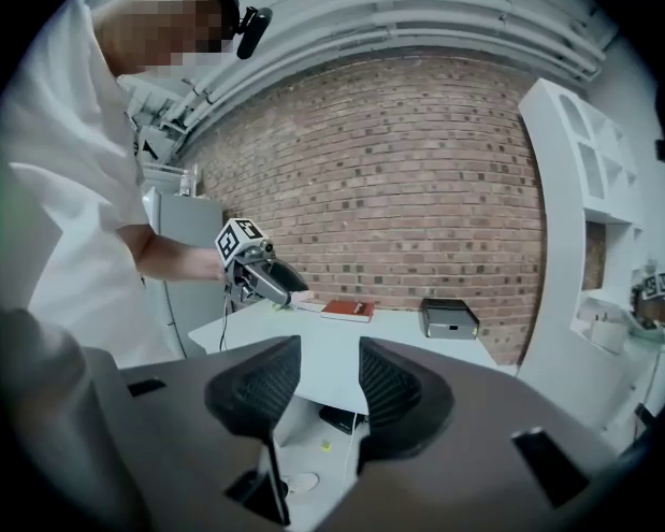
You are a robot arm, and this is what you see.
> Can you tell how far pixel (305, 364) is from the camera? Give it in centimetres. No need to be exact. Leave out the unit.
48
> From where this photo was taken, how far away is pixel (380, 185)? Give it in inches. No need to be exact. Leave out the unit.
30
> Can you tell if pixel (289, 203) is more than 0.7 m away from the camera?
yep
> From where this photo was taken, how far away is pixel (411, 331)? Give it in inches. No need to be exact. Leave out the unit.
24
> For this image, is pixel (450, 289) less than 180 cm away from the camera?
yep
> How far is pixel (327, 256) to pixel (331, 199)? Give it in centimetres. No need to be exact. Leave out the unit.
33
